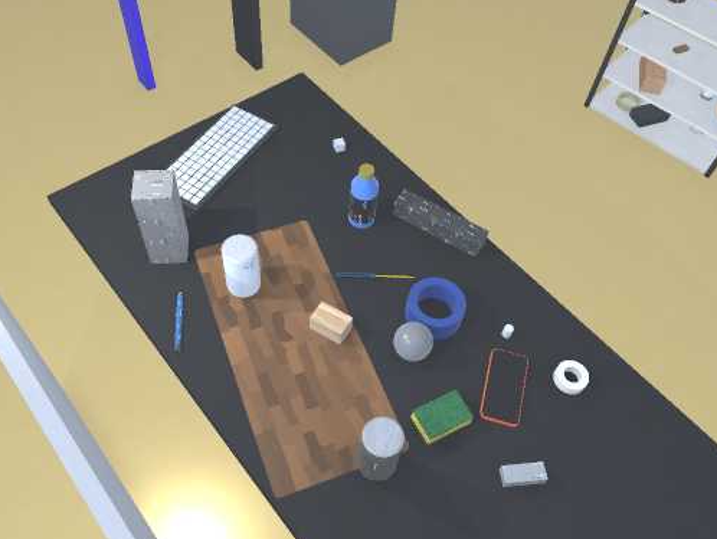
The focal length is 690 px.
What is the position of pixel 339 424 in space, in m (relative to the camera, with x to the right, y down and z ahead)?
(-0.034, 0.269, 1.206)

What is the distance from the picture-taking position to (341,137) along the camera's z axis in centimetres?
160.3

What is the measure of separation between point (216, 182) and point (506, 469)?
2.691 feet

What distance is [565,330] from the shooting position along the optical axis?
1.346 meters

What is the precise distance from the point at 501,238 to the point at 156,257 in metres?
1.399

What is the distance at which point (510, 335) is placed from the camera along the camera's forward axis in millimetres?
1321

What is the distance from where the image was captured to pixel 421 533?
111.2 centimetres

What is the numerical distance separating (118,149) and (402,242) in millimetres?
1528

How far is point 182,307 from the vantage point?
51.59 inches

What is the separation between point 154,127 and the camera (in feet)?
8.607

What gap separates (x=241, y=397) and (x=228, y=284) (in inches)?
8.80

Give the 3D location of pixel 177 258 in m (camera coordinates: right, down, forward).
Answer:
(-0.357, -0.021, 1.365)

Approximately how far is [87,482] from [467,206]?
6.500ft

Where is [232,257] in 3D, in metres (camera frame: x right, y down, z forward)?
(-0.227, -0.022, 1.243)

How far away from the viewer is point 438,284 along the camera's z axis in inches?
52.36

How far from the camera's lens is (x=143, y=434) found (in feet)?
6.375

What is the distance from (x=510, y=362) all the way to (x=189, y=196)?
0.733m

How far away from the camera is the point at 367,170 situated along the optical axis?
134.6cm
